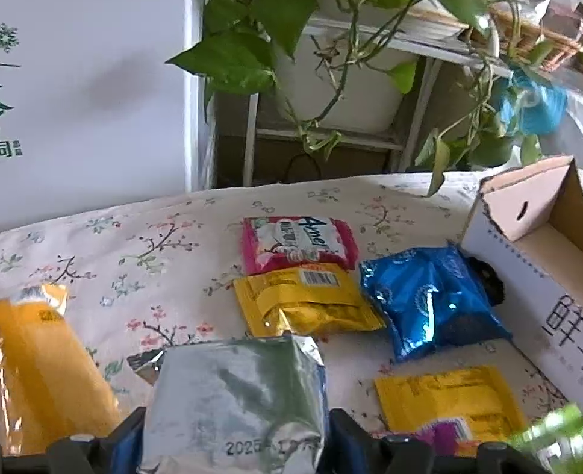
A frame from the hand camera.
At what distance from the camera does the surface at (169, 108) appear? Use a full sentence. From the viewpoint of this photo, the surface at (169, 108) is 0.347 m away.
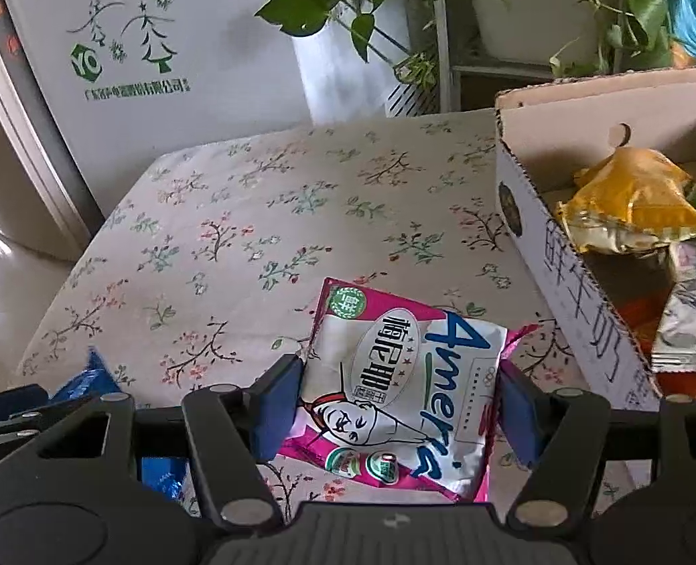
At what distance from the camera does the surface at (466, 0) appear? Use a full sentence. From the viewpoint of this photo, the surface at (466, 0) is 0.601 m away.
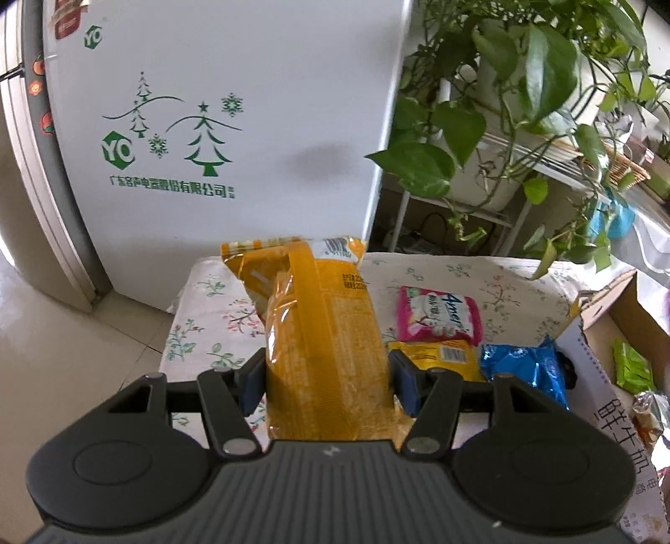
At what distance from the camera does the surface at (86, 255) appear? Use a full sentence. From the viewpoint of this photo, the surface at (86, 255) is 0.520 m away.
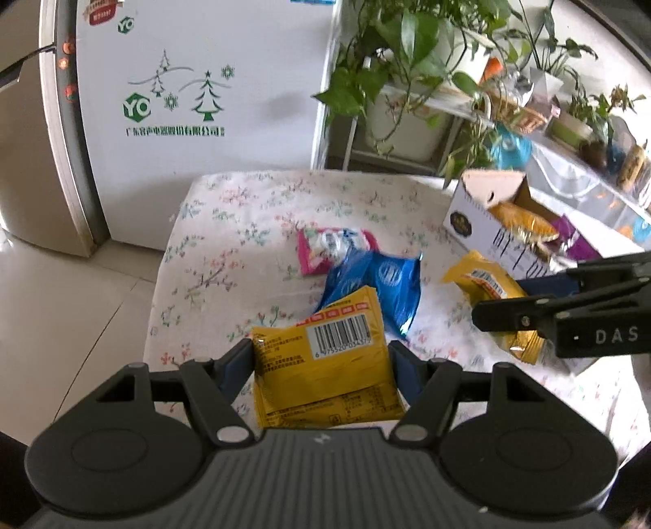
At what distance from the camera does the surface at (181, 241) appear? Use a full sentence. From the viewpoint of this photo, the surface at (181, 241) is 0.314 m away.
